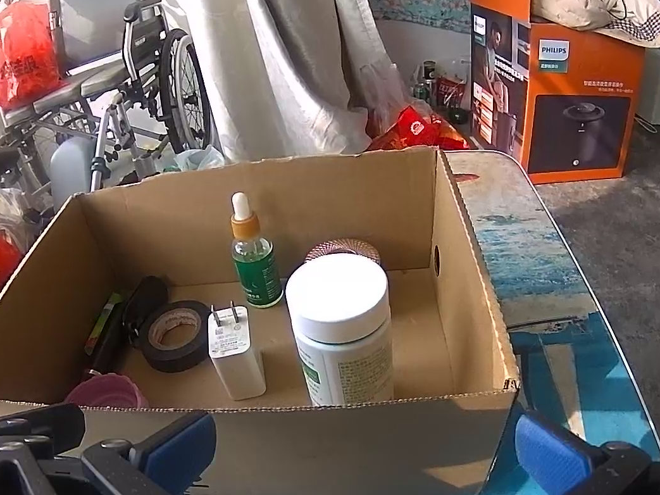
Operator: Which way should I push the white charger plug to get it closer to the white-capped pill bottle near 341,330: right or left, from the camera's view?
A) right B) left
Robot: A) right
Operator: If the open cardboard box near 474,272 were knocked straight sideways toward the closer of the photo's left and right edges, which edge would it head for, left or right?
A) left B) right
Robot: B) right
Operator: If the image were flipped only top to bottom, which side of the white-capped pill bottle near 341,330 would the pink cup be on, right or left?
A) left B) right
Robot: A) left
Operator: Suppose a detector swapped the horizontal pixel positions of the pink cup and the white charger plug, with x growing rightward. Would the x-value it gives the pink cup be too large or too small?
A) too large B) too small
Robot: A) too large
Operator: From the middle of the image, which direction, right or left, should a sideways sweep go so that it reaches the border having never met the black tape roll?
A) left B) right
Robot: B) right
